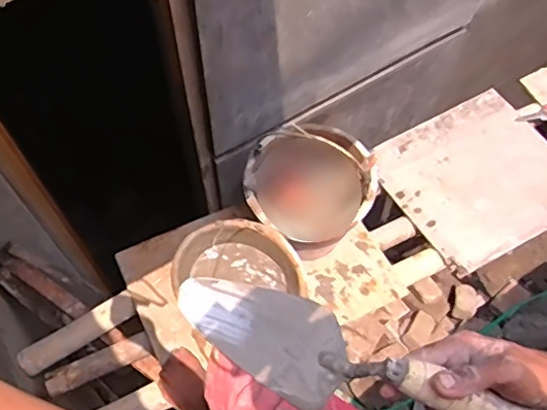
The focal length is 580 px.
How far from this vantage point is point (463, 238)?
4.567ft

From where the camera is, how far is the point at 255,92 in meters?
1.52

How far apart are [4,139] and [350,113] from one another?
1.15 metres

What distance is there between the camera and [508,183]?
1.51m

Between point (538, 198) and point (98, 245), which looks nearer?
point (538, 198)

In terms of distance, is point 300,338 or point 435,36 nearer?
point 300,338

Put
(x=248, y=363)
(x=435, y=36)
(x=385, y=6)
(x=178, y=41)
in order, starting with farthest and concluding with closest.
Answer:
(x=435, y=36), (x=385, y=6), (x=178, y=41), (x=248, y=363)

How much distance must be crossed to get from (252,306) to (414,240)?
100.4cm

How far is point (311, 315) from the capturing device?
49.6 centimetres

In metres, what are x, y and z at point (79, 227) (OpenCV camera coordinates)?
(-0.718, 0.084, 2.112)

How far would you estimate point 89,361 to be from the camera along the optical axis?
1.23 meters

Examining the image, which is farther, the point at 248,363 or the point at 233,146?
the point at 233,146

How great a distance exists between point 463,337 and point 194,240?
2.544 feet

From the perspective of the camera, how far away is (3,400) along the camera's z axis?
28.4 cm

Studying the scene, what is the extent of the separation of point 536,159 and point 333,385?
127.1 cm

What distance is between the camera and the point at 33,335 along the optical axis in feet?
4.80

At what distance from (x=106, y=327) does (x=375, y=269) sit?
628 millimetres

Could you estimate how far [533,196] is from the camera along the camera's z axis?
1495 mm

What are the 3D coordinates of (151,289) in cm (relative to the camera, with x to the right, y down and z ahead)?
(-27.7, 19.4, 129.7)

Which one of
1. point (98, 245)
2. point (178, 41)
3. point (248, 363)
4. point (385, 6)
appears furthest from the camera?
point (98, 245)

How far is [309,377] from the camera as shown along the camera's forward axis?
1.545 ft

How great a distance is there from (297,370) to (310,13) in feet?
3.59

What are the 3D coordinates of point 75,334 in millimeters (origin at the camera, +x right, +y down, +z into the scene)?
(-450, 294, 1280)
